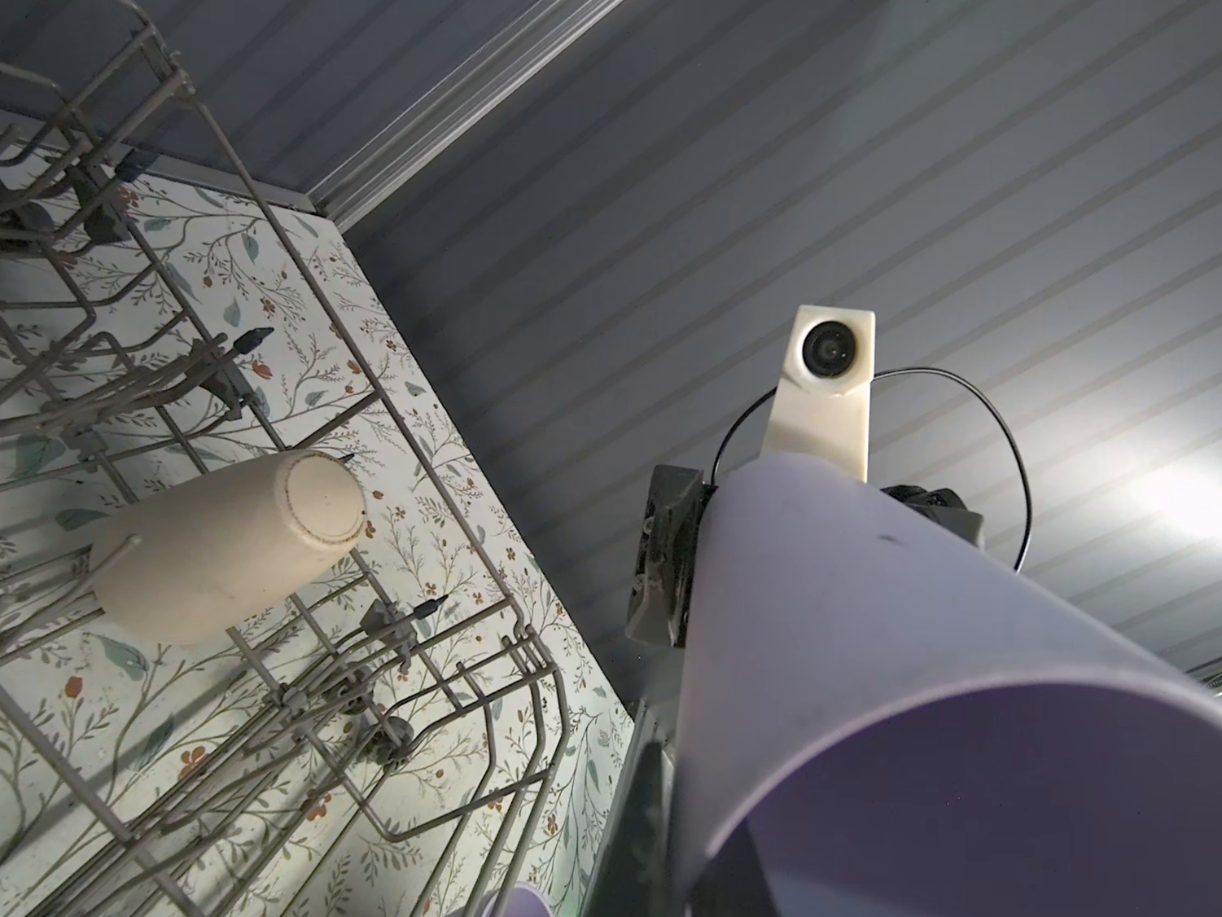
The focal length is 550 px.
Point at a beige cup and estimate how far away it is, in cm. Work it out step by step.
Location: (226, 555)
Opposite edges: (203, 475), (256, 613)
Apparent span = √((256 - 203)² + (613 - 475)²) = 148 px
Physical span ≈ 6.9 cm
Depth = focal length · physical span / apparent span = 550 · 6.9 / 148 = 25.6 cm
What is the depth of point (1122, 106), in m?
0.562
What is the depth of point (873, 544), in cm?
10.5
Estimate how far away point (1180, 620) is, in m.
0.671
